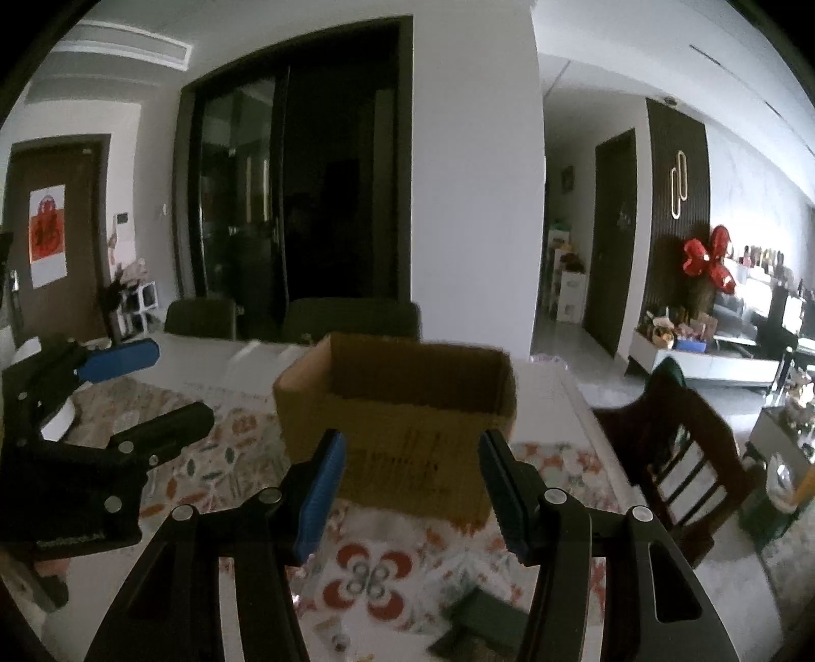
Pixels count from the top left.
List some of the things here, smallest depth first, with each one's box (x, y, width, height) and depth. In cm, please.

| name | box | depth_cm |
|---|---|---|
| patterned tablecloth | [67, 377, 551, 285] | 23.8 |
| brown cardboard box | [273, 333, 242, 192] | 25.5 |
| dark green cloth | [645, 356, 42, 36] | 47.8 |
| dark wooden chair | [282, 297, 138, 46] | 78.1 |
| dark wooden chair | [164, 298, 72, 42] | 83.7 |
| black sliding glass door | [190, 25, 208, 315] | 144.4 |
| brown door | [584, 129, 53, 226] | 250.9 |

